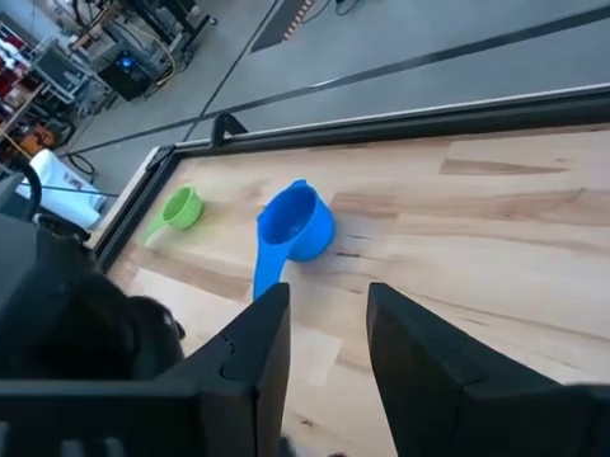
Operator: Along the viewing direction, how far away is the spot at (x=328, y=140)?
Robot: That's 0.534 meters.
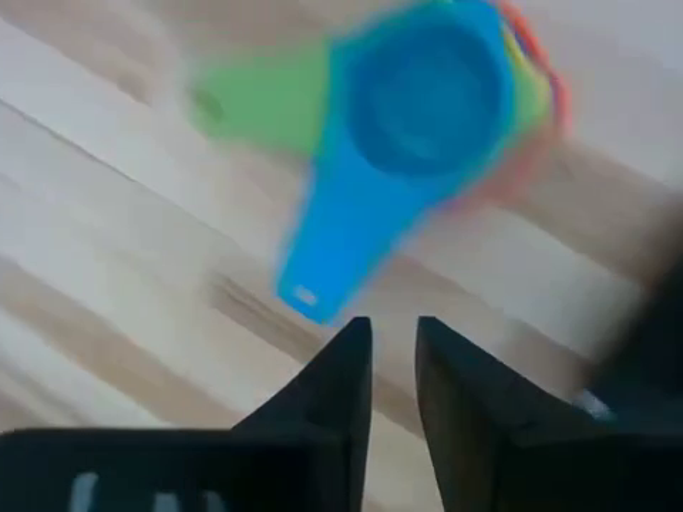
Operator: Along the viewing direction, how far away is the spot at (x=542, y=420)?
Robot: That's 0.060 meters.
